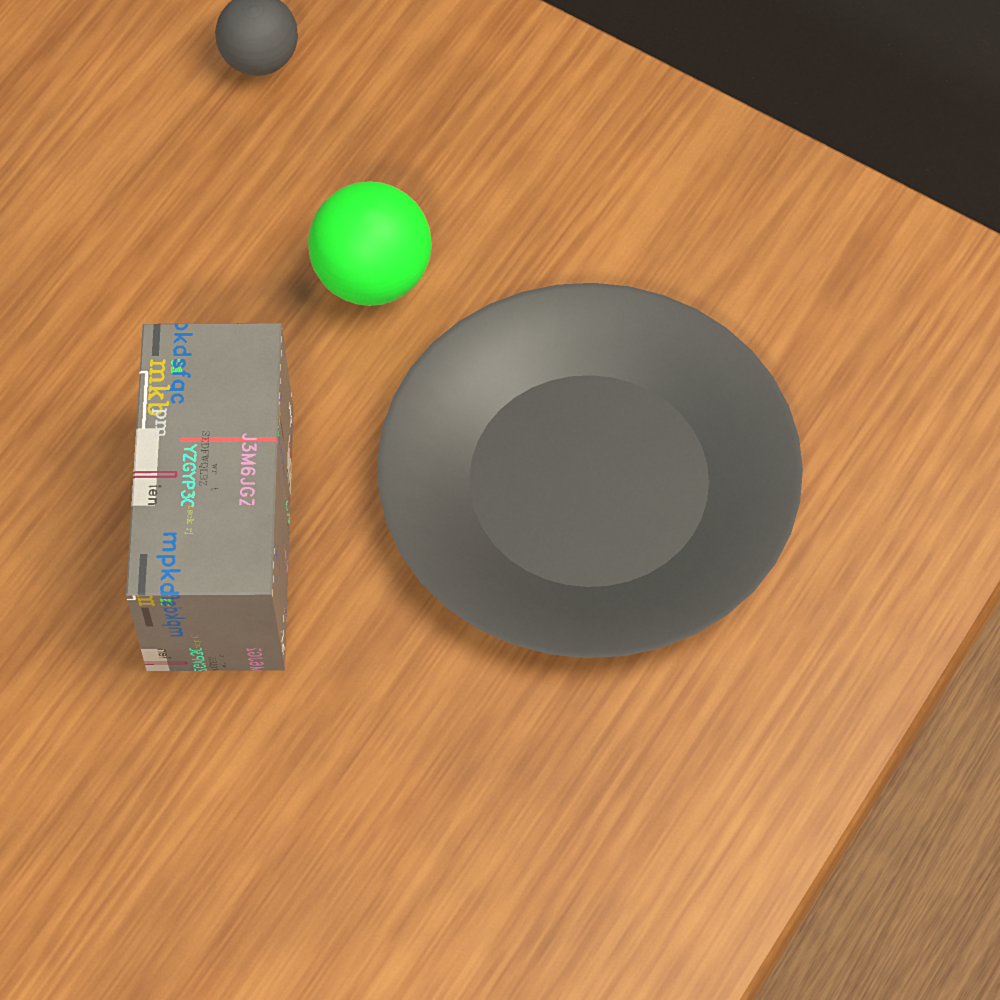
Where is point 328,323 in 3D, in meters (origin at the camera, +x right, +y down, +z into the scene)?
(-0.080, -0.082, 1.360)

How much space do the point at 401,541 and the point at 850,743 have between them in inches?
8.44

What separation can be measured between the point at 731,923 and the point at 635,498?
0.202 meters

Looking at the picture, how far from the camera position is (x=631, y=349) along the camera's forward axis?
134.2 centimetres

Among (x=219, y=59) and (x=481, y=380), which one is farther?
(x=219, y=59)

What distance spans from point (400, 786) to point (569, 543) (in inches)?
5.35

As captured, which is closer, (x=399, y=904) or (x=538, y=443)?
(x=399, y=904)

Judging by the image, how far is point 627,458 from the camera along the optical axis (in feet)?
4.337

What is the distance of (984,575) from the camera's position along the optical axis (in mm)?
1298

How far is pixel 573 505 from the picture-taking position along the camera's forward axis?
1.311 metres

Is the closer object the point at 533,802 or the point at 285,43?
the point at 533,802

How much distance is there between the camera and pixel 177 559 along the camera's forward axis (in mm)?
1217

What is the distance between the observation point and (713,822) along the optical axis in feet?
4.085

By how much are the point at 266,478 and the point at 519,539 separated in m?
0.130

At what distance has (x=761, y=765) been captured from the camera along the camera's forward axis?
1.257 m

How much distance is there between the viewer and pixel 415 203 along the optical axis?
1.342 meters

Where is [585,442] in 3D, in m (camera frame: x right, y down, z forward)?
(0.039, -0.026, 1.326)
